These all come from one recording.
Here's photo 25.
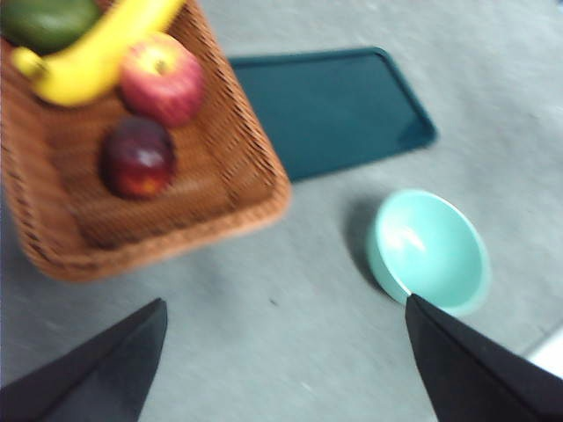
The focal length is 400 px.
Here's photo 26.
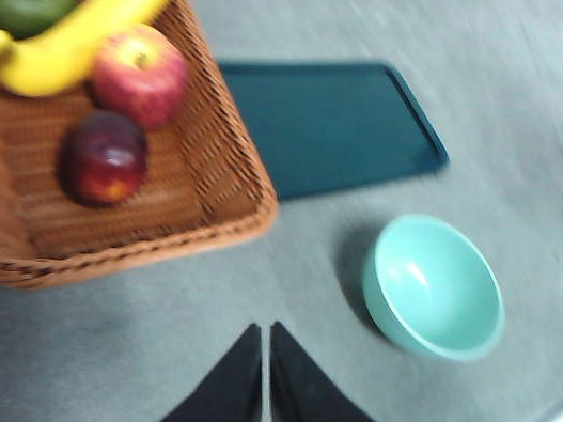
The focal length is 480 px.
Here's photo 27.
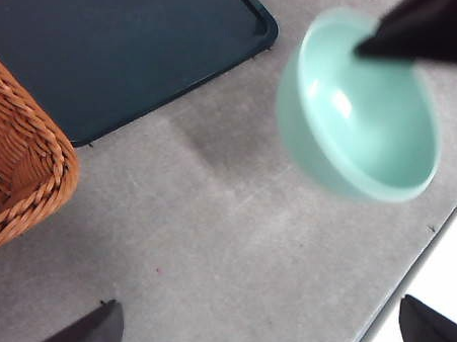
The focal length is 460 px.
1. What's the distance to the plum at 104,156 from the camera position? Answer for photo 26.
31.2 cm
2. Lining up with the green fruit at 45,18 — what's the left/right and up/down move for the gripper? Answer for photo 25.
left 20.3 cm, up 10.5 cm
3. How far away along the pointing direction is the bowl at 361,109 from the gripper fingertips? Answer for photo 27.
26.4 cm
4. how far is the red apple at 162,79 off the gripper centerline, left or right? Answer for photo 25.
left 10.4 cm
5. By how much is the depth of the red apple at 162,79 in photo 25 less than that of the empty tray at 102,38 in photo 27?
6.7 cm
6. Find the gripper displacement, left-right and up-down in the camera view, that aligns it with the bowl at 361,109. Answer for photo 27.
right 7.7 cm, up 1.0 cm
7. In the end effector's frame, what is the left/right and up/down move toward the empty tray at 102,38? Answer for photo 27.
left 13.8 cm, up 6.2 cm
